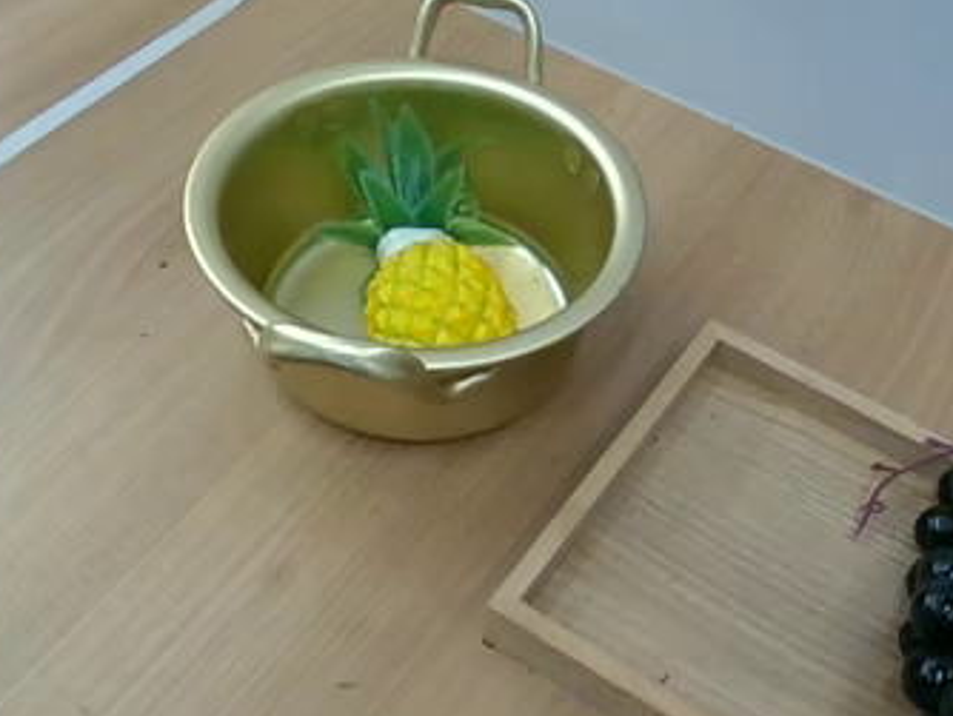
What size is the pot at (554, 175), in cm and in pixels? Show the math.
Real size ≈ 16.0 cm
Edge pixels: (321, 70), (540, 404)
Size in the image = √((540 - 321)² + (404 - 70)²) = 399 px
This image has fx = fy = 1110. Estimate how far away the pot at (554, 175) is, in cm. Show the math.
Distance from the camera = focal length · real size / size in the image = 1110 · 16.0 / 399 = 44.5 cm
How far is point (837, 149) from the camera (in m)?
0.533
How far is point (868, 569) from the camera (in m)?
0.401
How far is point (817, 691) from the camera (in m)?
0.371
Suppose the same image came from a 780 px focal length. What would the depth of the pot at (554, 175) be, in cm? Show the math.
Distance from the camera = focal length · real size / size in the image = 780 · 16.0 / 399 = 31.3 cm
